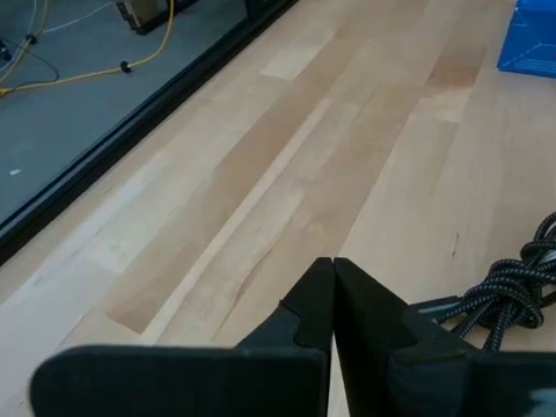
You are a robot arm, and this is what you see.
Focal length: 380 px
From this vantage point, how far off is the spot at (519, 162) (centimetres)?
30.3cm
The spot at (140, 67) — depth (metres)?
2.208m
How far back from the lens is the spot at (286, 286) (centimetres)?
25.6cm
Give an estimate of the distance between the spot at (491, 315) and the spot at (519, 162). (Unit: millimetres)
156mm
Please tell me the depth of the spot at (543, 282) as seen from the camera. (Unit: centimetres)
20.2cm
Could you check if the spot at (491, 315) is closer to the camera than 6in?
no
